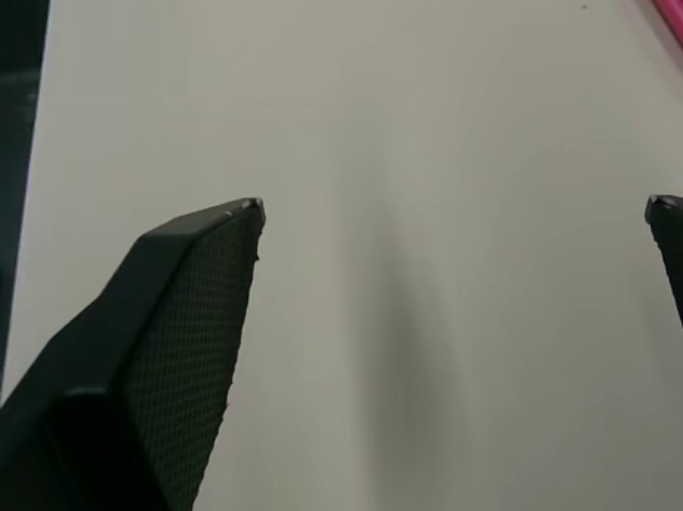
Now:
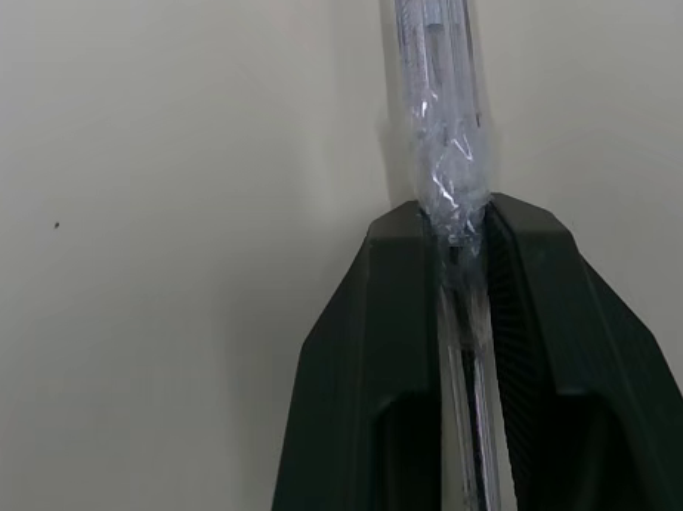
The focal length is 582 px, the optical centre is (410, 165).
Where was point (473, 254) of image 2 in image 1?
out of view
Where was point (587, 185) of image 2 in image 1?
out of view
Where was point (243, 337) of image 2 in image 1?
out of view
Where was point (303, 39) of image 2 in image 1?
out of view
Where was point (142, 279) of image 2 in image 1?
out of view
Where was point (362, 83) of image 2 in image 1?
out of view
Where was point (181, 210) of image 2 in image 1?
out of view
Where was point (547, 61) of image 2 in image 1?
out of view
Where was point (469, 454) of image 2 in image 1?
out of view
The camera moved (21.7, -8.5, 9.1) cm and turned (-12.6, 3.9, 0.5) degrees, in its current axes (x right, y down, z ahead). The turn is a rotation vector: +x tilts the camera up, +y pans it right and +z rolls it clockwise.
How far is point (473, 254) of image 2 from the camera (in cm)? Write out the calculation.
Match in image 1: out of view, so can't triangulate
Estimated depth ~ 9.2 cm
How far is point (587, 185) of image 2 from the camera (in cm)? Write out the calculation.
Match in image 1: out of view, so can't triangulate
Estimated depth ~ 10.8 cm
